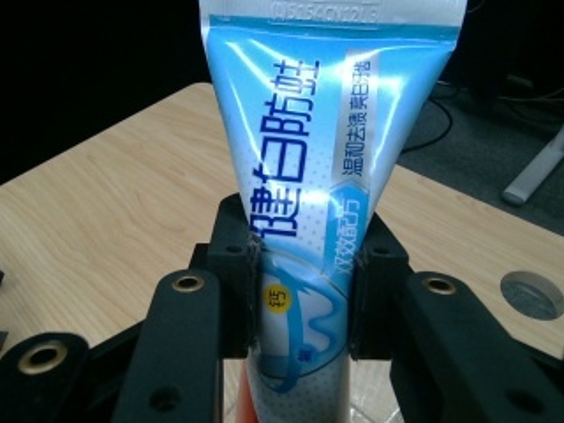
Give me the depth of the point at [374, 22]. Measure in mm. I'd estimate 85 mm.
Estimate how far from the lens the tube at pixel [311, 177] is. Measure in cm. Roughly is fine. Depth: 8 cm.
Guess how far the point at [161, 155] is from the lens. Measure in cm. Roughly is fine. Looks like 50 cm.
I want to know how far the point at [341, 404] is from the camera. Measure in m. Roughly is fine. Roughly 0.09 m.
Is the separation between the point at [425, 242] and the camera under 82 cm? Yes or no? Yes
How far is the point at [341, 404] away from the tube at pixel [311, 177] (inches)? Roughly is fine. The distance is about 2 in.
